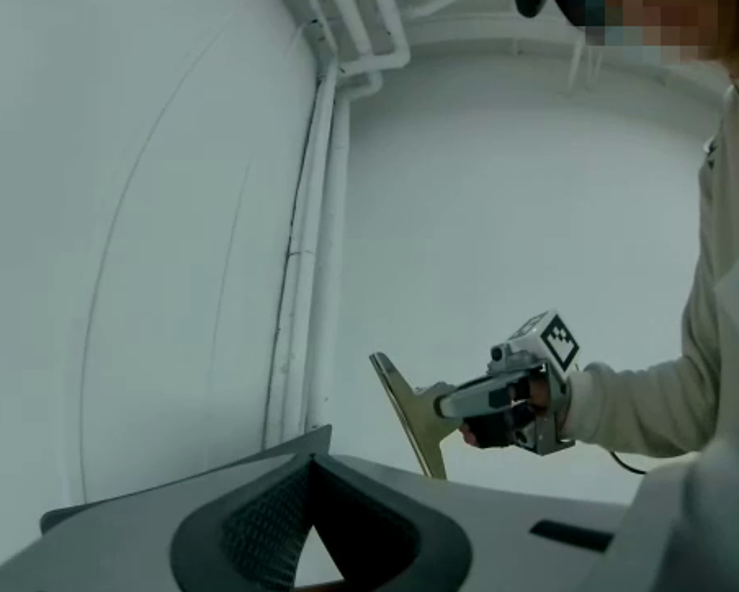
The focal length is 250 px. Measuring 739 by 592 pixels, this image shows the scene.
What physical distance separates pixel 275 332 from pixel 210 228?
0.36m

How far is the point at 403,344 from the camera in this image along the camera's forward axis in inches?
41.77

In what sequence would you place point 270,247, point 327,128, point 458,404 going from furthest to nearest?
1. point 327,128
2. point 270,247
3. point 458,404

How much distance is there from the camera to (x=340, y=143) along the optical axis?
1.16m

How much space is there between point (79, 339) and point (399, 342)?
3.388 ft

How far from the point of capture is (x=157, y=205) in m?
0.35

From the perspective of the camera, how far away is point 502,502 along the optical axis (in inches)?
2.03

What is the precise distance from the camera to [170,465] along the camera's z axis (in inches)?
12.13

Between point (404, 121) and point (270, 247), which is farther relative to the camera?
point (404, 121)

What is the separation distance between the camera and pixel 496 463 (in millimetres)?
822

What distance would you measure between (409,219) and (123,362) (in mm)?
1240

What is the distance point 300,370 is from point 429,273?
0.75 meters

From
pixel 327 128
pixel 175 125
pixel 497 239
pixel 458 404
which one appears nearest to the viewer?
pixel 458 404

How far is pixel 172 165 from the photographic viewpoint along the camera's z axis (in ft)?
1.22

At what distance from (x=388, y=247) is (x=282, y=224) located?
22.57 inches

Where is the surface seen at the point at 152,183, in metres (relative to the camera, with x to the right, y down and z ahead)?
(-0.374, -0.227, 0.333)

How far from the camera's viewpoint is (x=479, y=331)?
1054mm

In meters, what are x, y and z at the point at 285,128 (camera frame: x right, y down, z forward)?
(-0.268, -0.614, 0.792)

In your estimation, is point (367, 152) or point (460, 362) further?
point (367, 152)

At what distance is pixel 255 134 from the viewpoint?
2.075 feet

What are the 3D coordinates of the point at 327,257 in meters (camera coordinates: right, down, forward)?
(-0.157, -0.151, 0.955)

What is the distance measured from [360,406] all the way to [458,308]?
599 millimetres
